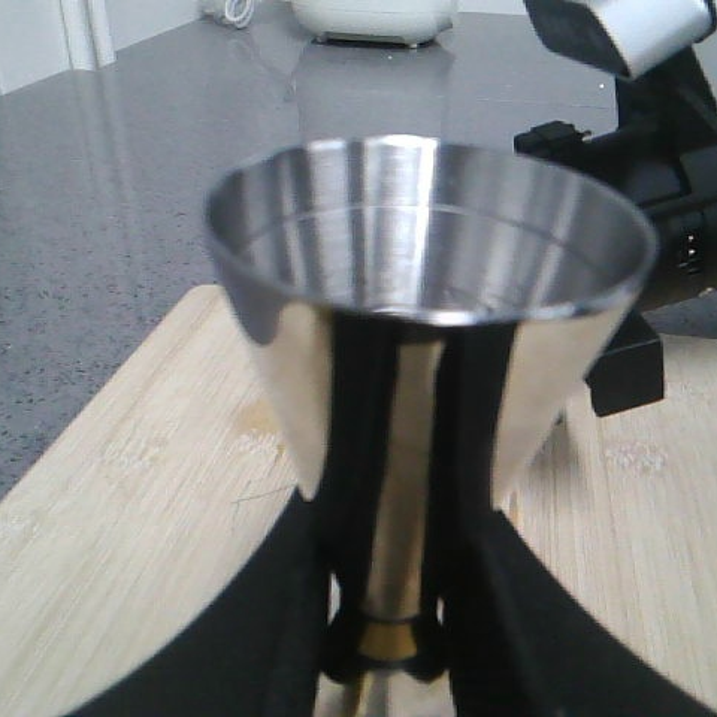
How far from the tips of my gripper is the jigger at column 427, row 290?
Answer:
About 4.1 cm.
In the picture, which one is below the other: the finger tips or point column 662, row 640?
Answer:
Point column 662, row 640.
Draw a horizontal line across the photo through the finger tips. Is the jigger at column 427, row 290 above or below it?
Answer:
Above.
